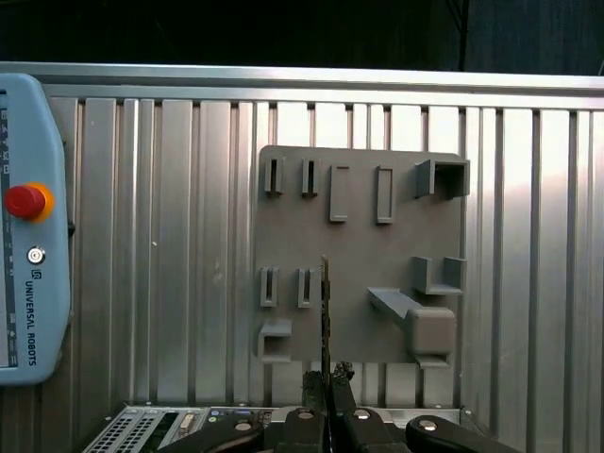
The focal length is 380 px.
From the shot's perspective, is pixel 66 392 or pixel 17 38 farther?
pixel 17 38

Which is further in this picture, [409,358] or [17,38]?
[17,38]

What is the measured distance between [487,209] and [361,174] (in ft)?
0.450

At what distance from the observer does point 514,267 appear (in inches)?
15.27

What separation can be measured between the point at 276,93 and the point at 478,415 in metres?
0.395

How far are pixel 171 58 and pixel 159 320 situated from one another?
3.588ft

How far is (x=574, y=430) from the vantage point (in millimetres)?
390

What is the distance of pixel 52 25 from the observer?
1211mm

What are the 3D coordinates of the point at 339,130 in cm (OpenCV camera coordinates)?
(4.0, -10.4, 38.5)

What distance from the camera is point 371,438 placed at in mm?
97

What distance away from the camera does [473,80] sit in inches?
15.19

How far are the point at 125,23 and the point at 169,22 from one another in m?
0.143

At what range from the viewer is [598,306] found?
15.35 inches

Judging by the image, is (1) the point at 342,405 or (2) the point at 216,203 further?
(2) the point at 216,203

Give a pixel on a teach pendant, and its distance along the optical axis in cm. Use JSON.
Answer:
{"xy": [28, 237], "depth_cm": 34.4}

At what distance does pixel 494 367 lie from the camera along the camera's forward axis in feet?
1.273

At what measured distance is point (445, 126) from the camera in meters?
0.387

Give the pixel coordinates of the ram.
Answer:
(326, 312)

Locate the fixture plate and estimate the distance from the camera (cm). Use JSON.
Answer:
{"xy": [359, 284], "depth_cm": 37.9}

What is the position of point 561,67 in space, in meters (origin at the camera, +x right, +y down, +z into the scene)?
(0.863, -0.544, 1.226)
